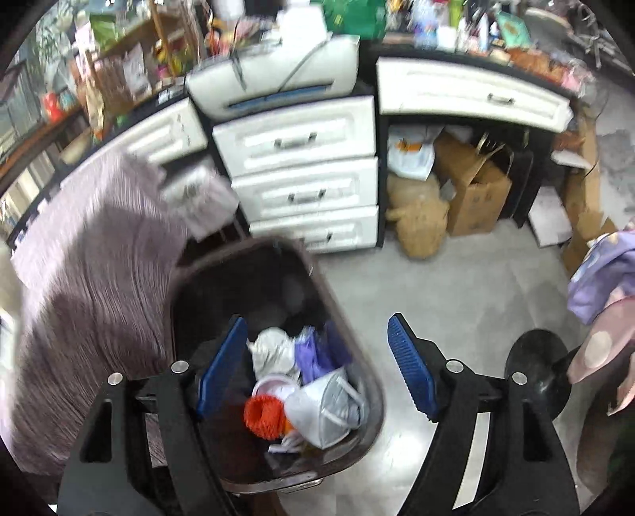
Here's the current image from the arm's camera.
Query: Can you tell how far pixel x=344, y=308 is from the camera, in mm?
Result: around 819 mm
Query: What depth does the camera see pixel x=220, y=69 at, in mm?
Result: around 391 mm
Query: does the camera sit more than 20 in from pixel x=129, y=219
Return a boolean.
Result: false
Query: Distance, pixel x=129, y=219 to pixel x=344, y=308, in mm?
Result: around 708 mm
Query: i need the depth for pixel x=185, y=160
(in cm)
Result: around 62.6 cm
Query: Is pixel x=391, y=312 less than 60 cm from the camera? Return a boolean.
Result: false
